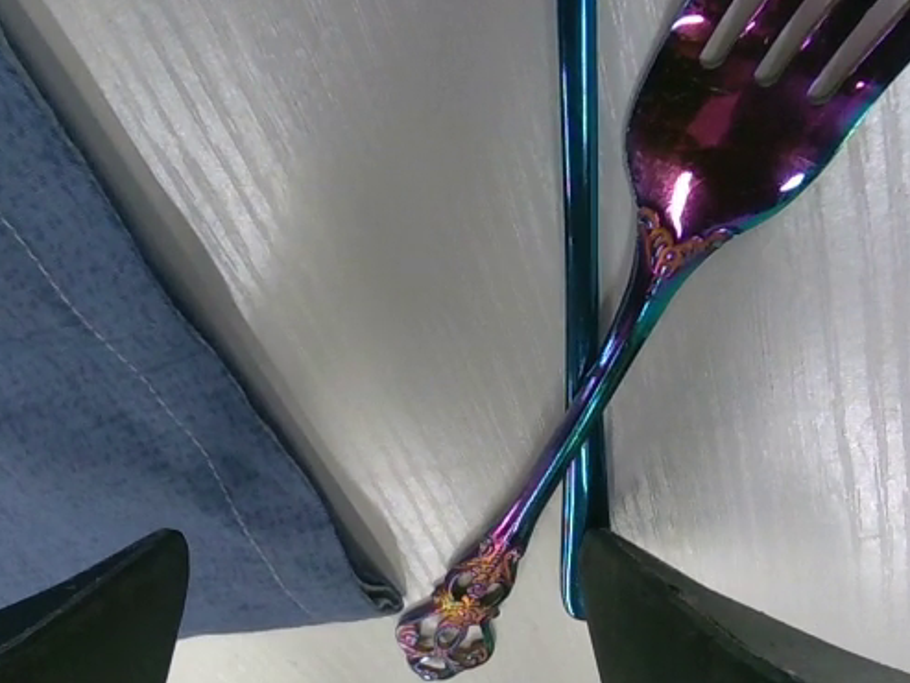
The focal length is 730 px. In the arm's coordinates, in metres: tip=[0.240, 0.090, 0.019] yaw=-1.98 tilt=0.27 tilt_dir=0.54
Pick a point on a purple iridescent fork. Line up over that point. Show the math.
Purple iridescent fork: at (722, 144)
Spot straight below the gripper: (392, 506)
Gap right in the image ≈ 0.044 m
Gap up in the image ≈ 0.082 m
Image right, in the arm's axes = (cos(yaw), sin(yaw)) = (cos(-1.98), sin(-1.98)) = (-0.398, -0.917)
Image up, in the arm's axes = (-sin(yaw), cos(yaw)) = (0.917, -0.398)
Move = gap right × image right + gap up × image up = 0.044 × (-0.398, -0.917) + 0.082 × (0.917, -0.398) = (0.058, -0.073) m
Target = tip + move = (0.240, 0.090) + (0.058, -0.073) = (0.298, 0.017) m
Length of the move = √(0.058² + (-0.073)²) = 0.093 m
Lined up before moving (within 0.02 m)? 0.093 ≥ 0.02, so no
